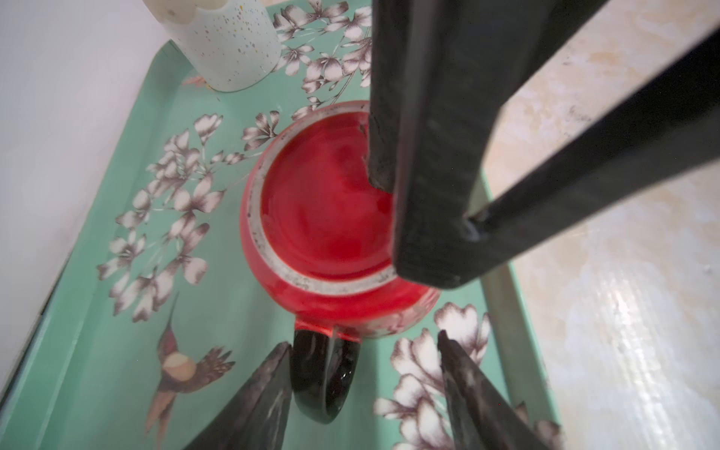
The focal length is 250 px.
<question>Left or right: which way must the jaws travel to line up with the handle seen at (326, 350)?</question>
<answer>That's left.</answer>
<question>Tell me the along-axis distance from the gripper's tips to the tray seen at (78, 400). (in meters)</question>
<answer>Roughly 0.04 meters.</answer>
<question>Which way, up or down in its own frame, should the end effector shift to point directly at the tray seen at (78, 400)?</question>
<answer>It's down in the gripper's frame.</answer>
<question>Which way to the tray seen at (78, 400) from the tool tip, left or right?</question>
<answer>Left, no doubt.</answer>
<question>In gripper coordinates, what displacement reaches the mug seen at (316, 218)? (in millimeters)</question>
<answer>Shift 15 millimeters to the left, 48 millimeters up and 15 millimeters forward.</answer>
